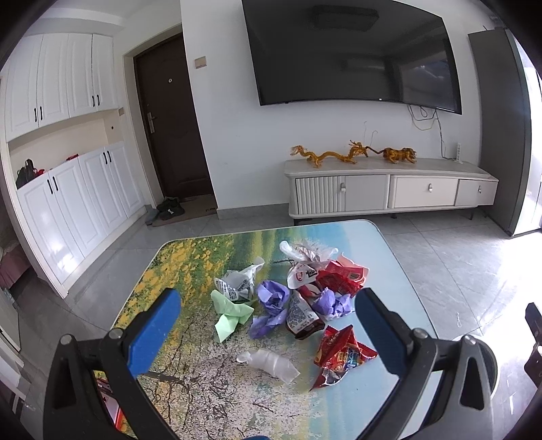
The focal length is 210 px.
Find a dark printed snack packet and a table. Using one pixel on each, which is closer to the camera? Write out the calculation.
Dark printed snack packet: at (301, 316), depth ≈ 26.1 cm
Table: at (190, 270), depth ≈ 43.9 cm
Compare the depths: 26.1 < 43.9
Closer to the camera: dark printed snack packet
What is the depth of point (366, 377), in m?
0.192
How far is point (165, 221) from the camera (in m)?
1.859
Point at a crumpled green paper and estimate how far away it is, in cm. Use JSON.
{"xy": [232, 316], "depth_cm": 29.0}
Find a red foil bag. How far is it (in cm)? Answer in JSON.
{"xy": [338, 355], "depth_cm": 20.7}
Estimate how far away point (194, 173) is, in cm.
216.0
